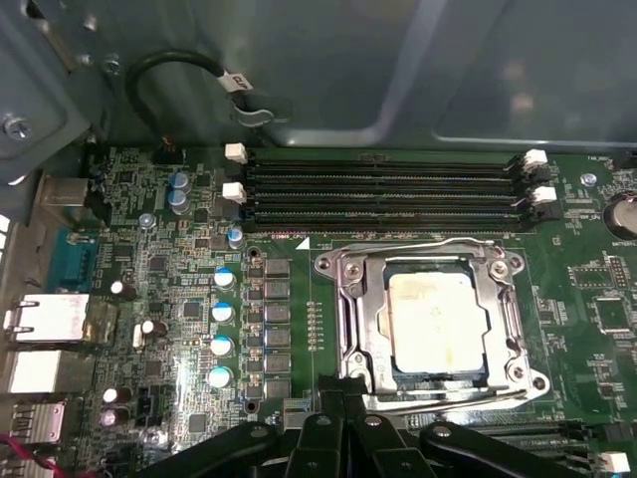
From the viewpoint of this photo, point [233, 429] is 0.109 m away.
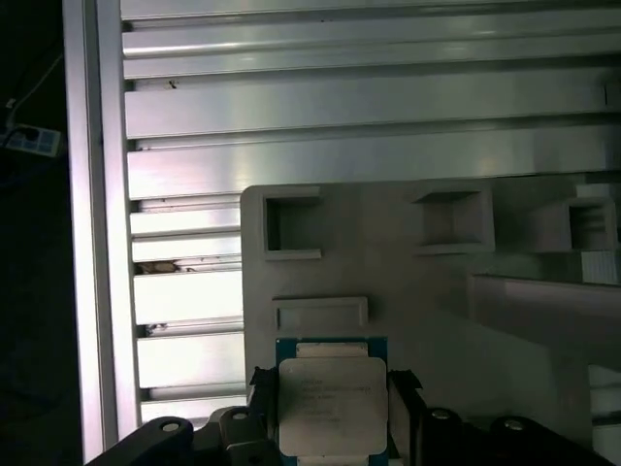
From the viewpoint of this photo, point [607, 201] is 0.208 m away.
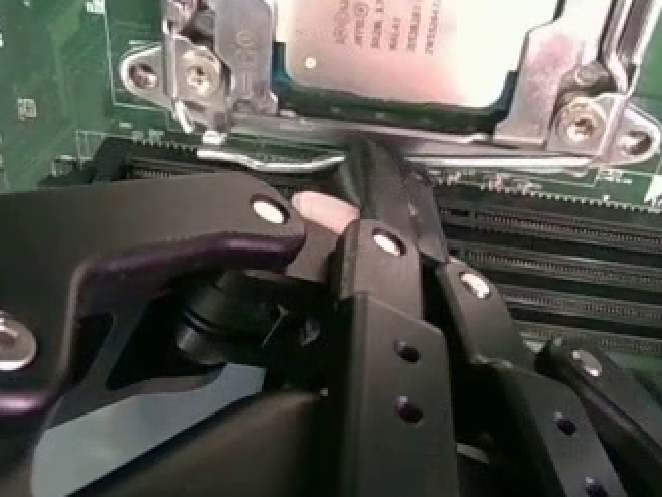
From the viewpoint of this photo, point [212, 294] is 0.106 m away.
